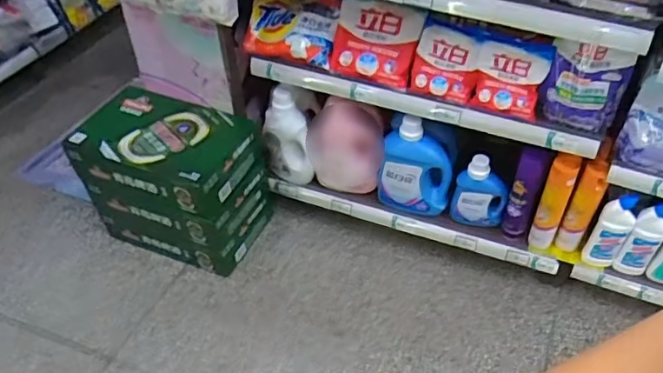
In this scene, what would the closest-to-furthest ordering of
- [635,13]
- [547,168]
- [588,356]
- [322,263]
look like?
[588,356], [635,13], [547,168], [322,263]

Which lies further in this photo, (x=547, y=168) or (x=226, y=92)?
(x=226, y=92)

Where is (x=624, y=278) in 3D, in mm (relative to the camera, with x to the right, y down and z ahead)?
(796, 249, 1385)

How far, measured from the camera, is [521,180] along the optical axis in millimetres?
1339

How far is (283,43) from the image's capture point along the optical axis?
1450 millimetres

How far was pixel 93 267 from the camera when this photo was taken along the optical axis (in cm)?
167.2

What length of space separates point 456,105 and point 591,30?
1.105 ft

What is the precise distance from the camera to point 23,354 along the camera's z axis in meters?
1.484

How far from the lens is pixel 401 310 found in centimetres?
149.7

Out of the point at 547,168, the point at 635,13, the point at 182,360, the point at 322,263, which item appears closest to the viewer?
the point at 635,13

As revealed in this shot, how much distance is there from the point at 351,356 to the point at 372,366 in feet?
0.385

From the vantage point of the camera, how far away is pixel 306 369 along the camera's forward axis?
1.359 meters

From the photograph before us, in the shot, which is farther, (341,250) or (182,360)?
(341,250)

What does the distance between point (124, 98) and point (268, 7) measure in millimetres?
490

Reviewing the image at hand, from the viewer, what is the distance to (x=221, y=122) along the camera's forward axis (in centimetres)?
155.3

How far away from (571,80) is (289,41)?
2.303ft

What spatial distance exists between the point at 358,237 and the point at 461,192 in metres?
0.387

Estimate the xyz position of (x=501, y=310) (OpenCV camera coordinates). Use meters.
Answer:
(0.481, 0.351, 1.475)

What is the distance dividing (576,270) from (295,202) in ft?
2.817

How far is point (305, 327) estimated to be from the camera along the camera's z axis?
1469 mm

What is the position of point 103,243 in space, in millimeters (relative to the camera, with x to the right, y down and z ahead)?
(-674, 177, 1734)

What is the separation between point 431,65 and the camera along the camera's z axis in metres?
1.314
